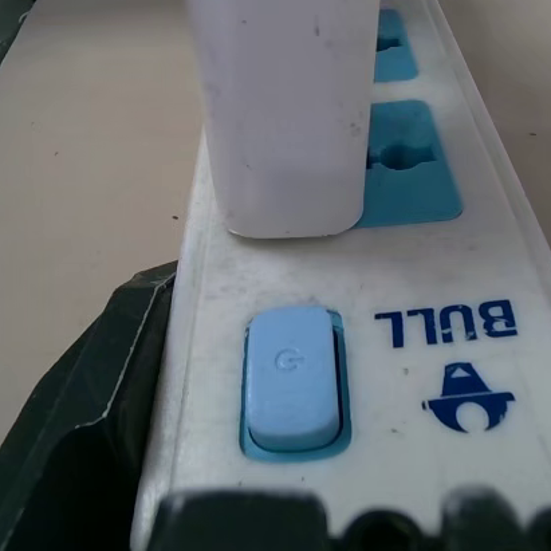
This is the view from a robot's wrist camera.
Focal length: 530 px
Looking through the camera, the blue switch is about 2.5 inches away.
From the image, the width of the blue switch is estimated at 0.4 inches.
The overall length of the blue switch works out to 0.7 inches.
